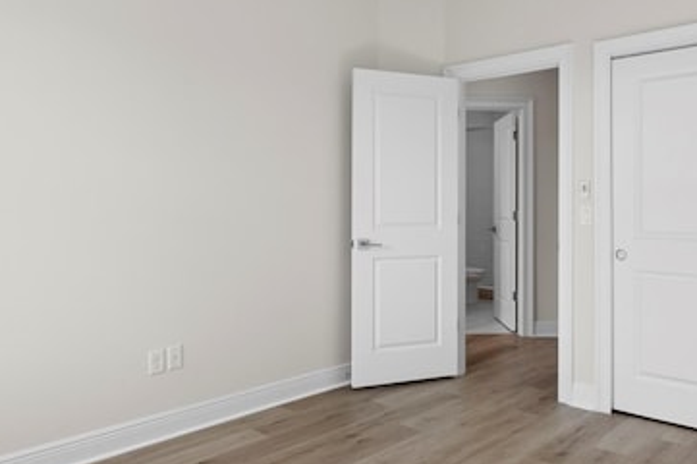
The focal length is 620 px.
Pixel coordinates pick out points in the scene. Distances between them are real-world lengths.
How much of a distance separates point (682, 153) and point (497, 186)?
2907 millimetres

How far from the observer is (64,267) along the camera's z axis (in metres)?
3.00

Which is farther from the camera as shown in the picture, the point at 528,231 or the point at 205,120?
the point at 528,231

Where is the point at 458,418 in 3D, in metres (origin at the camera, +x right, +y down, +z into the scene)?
(0.64, 1.05, 3.54)

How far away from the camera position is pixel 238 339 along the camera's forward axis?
370 centimetres

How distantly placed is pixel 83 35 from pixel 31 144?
0.57 meters

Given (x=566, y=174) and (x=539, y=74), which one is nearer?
(x=566, y=174)

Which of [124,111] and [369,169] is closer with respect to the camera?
[124,111]

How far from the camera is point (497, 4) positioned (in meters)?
3.99

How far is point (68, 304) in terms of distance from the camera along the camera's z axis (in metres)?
3.02

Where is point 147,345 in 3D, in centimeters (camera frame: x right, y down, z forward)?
(-102, 57, 332)

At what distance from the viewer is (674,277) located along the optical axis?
10.8 ft

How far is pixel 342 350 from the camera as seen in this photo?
14.1 ft

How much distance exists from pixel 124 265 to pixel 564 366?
8.48 feet

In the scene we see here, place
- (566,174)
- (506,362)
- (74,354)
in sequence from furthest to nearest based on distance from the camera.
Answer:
(506,362)
(566,174)
(74,354)

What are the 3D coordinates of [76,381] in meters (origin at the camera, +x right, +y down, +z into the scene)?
(-1.27, 0.69, 3.07)

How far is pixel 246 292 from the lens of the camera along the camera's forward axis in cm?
372

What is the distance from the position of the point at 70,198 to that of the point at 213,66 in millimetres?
1051

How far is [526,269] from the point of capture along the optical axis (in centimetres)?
556

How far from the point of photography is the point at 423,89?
4.17 metres

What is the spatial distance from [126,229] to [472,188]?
5.86 m

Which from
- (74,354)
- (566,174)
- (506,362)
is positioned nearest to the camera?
(74,354)

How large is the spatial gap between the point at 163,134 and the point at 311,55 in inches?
46.8
